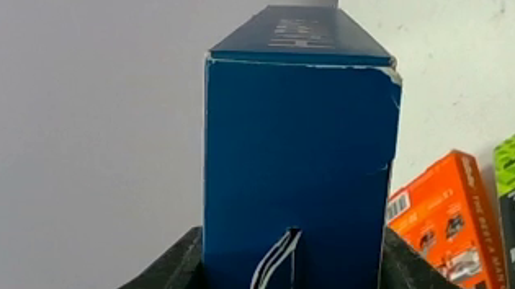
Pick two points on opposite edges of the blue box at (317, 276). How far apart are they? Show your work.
Actual size ≈ 3.1 cm
Endpoints: (207, 275), (377, 278)
Size in pixels = sqrt((377 - 207)^2 + (278 - 275)^2) = 170 px
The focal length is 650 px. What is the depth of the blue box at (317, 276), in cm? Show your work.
Distance = focal length * actual size / size in pixels = 650 * 3.1 / 170 = 11.9 cm
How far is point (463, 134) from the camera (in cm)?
59.3
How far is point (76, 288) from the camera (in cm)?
68.5
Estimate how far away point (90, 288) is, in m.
0.69
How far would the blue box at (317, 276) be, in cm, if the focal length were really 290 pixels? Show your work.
Distance = focal length * actual size / size in pixels = 290 * 3.1 / 170 = 5.3 cm
